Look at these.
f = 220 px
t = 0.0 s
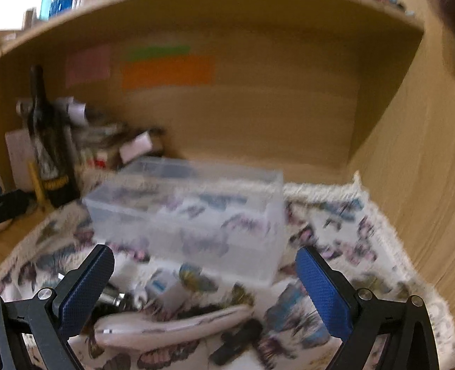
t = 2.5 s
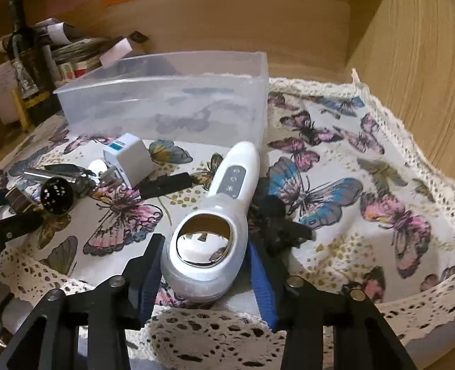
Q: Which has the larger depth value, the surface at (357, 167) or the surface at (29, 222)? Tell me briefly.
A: The surface at (357, 167).
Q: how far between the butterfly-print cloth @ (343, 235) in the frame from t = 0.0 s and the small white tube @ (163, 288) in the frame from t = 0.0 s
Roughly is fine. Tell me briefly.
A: 11 inches or so.
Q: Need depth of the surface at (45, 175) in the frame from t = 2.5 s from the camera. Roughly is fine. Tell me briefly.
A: About 7 inches.
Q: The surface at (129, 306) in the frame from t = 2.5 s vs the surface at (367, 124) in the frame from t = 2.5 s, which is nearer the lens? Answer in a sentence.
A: That's the surface at (129, 306) in the frame from t = 2.5 s.
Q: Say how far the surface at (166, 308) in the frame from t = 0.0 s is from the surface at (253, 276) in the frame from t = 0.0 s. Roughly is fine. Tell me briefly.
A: Approximately 4 inches.
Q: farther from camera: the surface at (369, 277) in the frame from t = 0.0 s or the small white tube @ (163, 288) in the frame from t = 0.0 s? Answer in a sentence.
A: The surface at (369, 277) in the frame from t = 0.0 s is farther.
